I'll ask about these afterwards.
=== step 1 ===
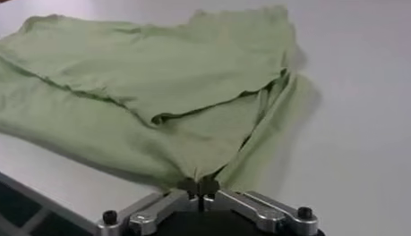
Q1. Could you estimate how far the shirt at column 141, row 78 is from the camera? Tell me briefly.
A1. 0.355 metres.

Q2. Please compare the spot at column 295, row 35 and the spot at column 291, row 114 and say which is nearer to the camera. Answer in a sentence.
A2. Pretty sure it's the spot at column 291, row 114.

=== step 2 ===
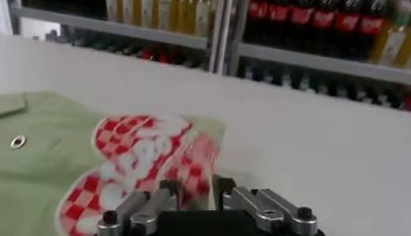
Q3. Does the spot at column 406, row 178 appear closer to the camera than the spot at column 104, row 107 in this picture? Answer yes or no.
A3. Yes.

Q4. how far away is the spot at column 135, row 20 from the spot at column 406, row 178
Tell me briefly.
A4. Straight line: 1.022 metres.

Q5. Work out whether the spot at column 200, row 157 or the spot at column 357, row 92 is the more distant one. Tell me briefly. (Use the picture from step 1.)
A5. The spot at column 357, row 92, by depth.

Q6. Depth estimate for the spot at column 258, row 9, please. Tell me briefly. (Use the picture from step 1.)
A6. About 0.531 metres from the camera.

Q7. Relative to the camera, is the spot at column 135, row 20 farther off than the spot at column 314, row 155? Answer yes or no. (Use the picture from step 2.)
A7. Yes.

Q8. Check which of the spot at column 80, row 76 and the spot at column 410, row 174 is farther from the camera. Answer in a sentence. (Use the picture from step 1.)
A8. I think the spot at column 80, row 76.

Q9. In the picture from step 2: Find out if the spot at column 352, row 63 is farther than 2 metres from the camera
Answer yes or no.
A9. No.

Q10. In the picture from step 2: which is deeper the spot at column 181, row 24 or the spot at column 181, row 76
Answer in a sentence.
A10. The spot at column 181, row 24 is farther.

